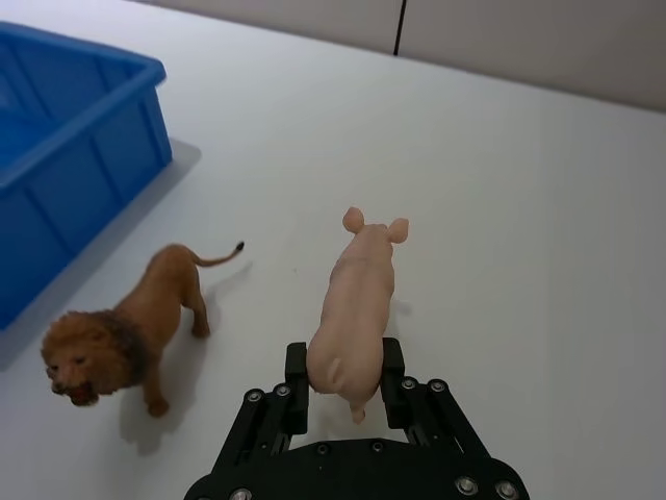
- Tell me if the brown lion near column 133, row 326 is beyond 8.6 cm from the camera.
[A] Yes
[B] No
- A
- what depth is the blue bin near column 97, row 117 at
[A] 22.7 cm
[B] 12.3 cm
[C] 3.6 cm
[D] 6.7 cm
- A
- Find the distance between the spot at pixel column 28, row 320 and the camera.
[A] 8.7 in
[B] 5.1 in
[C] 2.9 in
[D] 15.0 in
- A
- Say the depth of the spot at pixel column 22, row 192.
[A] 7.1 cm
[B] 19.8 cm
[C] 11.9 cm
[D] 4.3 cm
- B
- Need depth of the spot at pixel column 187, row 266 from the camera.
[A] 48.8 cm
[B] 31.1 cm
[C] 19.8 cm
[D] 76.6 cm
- C
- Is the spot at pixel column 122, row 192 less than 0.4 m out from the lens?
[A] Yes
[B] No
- A
